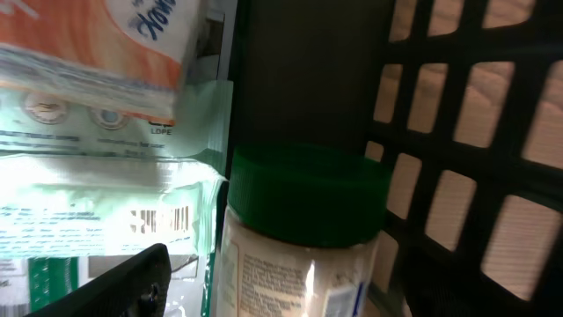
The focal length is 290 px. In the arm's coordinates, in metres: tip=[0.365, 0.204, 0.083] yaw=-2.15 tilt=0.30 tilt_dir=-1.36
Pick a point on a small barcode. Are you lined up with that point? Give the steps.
Small barcode: pixel (340, 300)
Where the gripper would land: (279, 256)
Gap right in the picture ≈ 0.023 m
Gap up in the picture ≈ -0.020 m
Picture right, in the arm's axes = (cos(yaw), sin(yaw)) = (cos(-2.15), sin(-2.15)) = (-0.547, -0.837)
Picture up, in the arm's axes = (-sin(yaw), cos(yaw)) = (0.837, -0.547)
Move = gap right × picture right + gap up × picture up = 0.023 × (-0.547, -0.837) + (-0.020) × (0.837, -0.547) = (-0.029, -0.008) m
Target = tip + move = (0.365, 0.204) + (-0.029, -0.008) = (0.336, 0.196) m
Distance to move = √((-0.029)² + (-0.008)²) = 0.030 m
Lined up (within 0.02 m)? 0.030 ≥ 0.02, so no
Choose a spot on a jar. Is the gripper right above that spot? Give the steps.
Jar: pixel (305, 211)
Where the gripper would land: (279, 256)
Gap right in the picture ≈ 0.008 m
Gap up in the picture ≈ 0.016 m
Picture right, in the arm's axes = (cos(yaw), sin(yaw)) = (cos(-2.15), sin(-2.15)) = (-0.547, -0.837)
Picture up, in the arm's axes = (-sin(yaw), cos(yaw)) = (0.837, -0.547)
Move = gap right × picture right + gap up × picture up = 0.008 × (-0.547, -0.837) + 0.016 × (0.837, -0.547) = (0.009, -0.015) m
Target = tip + move = (0.365, 0.204) + (0.009, -0.015) = (0.374, 0.189) m
Distance to move = √(0.009² + (-0.015)²) = 0.017 m
Lined up (within 0.02 m)? 0.017 < 0.02, so yes
